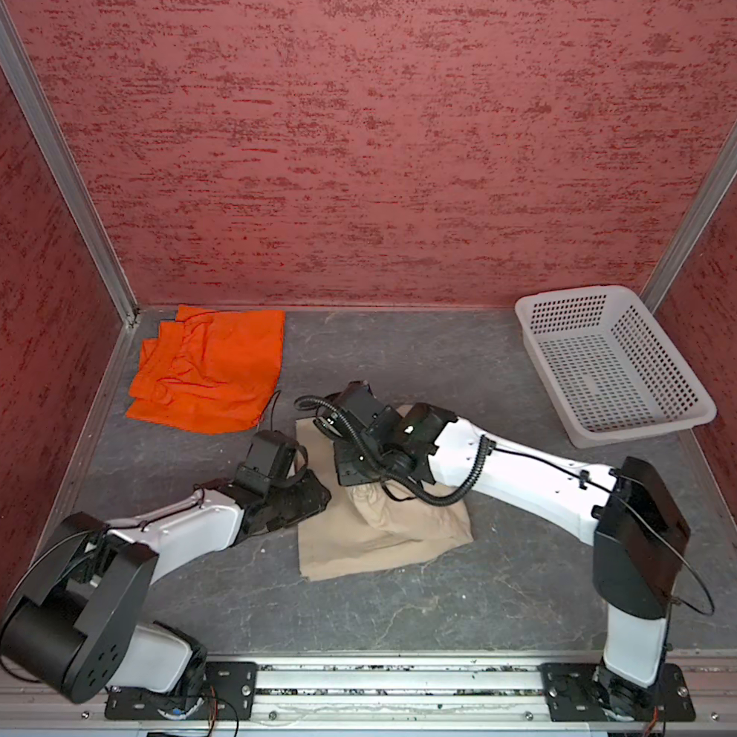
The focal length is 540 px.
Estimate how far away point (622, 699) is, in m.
0.65
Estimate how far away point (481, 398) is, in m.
1.09
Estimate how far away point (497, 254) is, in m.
1.15
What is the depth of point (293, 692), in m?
0.76
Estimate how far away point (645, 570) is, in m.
0.47
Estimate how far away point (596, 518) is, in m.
0.47
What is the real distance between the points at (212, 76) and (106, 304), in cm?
57.5
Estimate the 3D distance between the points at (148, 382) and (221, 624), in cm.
47.7
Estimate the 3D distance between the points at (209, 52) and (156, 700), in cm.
93.3
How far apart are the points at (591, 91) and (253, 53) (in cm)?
55.1
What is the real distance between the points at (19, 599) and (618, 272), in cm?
119.7
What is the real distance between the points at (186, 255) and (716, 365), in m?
1.09
